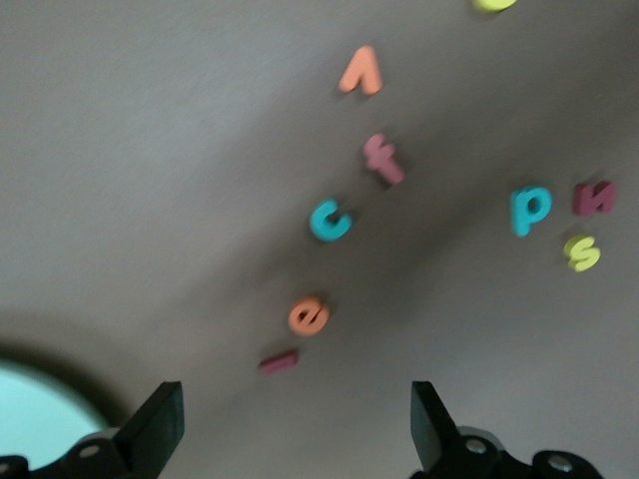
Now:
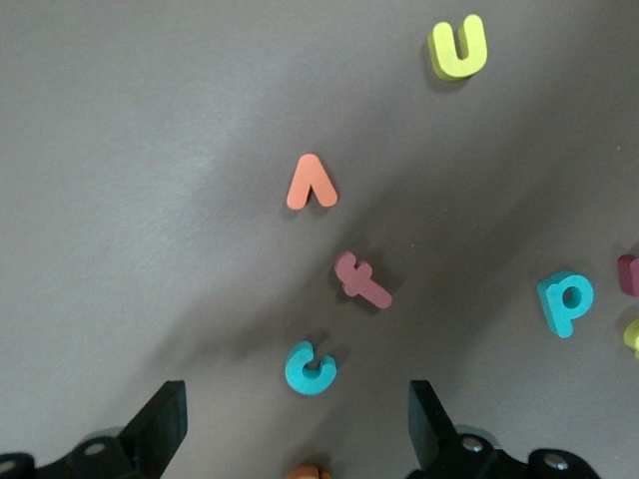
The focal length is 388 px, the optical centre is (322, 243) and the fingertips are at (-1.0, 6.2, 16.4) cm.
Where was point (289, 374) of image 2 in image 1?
[313, 220]
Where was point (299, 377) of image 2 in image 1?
[320, 224]
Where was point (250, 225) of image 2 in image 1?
[304, 98]
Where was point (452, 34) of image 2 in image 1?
out of view
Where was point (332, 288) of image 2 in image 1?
[359, 161]
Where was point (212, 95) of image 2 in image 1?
out of view
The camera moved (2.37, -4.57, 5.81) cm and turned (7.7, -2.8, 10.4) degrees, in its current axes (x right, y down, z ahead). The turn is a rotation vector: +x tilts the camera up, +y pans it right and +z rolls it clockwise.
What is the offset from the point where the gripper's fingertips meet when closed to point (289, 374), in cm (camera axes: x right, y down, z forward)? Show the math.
Match in image 1: (313, 220)
Lens distortion: small
Without the rotation = (313, 220) rotated by (-7.7, 2.8, -10.4) degrees = (333, 272)
Shift in y = 272 - 374 = -102 px
Pixels from centre = 272 - 243 = 29 px
Depth = (focal length * move down - pixels from centre * move ahead) / shift = (388 * (-4.57) - 29 * 5.81) / (-102) = (-1773.16 - 168.49) / (-102) = -1941.65 / (-102) = 19.0 cm
Right of the camera = (x - centre x) * depth / focal length = (289 - 322) * 19.0 / 388 = -1.6 cm
Down from the camera = (y - centre y) * depth / focal length = (374 - 243) * 19.0 / 388 = 6.4 cm
From the fingertips = (right, down, depth) - fingertips = (-1.6, 6.4, 19.0) - (-1.0, 6.2, 16.4) = (-0.6, 0.2, 2.6) cm
Between the fingers? no
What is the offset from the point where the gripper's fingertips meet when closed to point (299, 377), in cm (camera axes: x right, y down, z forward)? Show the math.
Match in image 1: (320, 224)
Lens distortion: small
Without the rotation = (320, 224) rotated by (-7.7, 2.8, -10.4) degrees = (340, 275)
Shift in y = 275 - 377 = -102 px
Pixels from centre = 275 - 243 = 32 px
Depth = (focal length * move down - pixels from centre * move ahead) / shift = (388 * (-4.57) - 32 * 5.81) / (-102) = (-1773.16 - 185.92) / (-102) = -1959.08 / (-102) = 19.2 cm
Right of the camera = (x - centre x) * depth / focal length = (299 - 322) * 19.2 / 388 = -1.1 cm
Down from the camera = (y - centre y) * depth / focal length = (377 - 243) * 19.2 / 388 = 6.6 cm
From the fingertips = (right, down, depth) - fingertips = (-1.1, 6.6, 19.2) - (-1.0, 6.2, 16.4) = (-0.1, 0.4, 2.8) cm
Between the fingers? no
